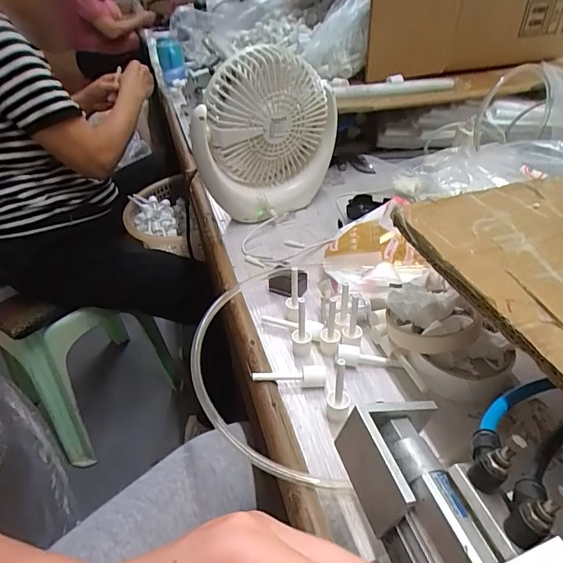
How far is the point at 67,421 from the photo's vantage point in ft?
3.296

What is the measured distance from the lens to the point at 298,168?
2.106 feet

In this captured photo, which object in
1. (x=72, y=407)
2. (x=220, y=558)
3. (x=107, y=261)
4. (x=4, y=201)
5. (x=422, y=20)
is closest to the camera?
(x=220, y=558)

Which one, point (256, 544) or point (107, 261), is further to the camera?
point (107, 261)

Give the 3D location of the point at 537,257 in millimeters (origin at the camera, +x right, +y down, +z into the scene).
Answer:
(176, -17, 297)

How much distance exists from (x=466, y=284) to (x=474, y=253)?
3.6 cm

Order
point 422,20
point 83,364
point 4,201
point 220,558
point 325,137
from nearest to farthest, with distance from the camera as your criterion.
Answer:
point 220,558, point 325,137, point 422,20, point 4,201, point 83,364

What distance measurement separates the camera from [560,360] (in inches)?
8.81

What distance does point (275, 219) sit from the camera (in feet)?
1.999

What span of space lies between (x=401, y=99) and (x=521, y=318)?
0.532 m

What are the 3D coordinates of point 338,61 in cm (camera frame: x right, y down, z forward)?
(9.5, -36.9, 72.2)

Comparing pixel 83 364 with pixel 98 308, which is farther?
pixel 83 364

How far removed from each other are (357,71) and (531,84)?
302mm

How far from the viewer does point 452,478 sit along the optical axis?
0.218 m

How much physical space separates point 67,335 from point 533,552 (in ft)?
3.036

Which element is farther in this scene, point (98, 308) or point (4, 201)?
point (98, 308)

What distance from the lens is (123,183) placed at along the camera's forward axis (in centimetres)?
114.1

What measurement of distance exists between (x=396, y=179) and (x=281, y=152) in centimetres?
18.4

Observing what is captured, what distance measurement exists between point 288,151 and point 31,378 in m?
0.762

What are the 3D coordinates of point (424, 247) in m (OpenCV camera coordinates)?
(0.108, -0.026, 0.326)

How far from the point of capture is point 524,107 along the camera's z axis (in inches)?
28.46

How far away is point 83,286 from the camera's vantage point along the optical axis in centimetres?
87.6

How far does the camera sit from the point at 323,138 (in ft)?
1.978
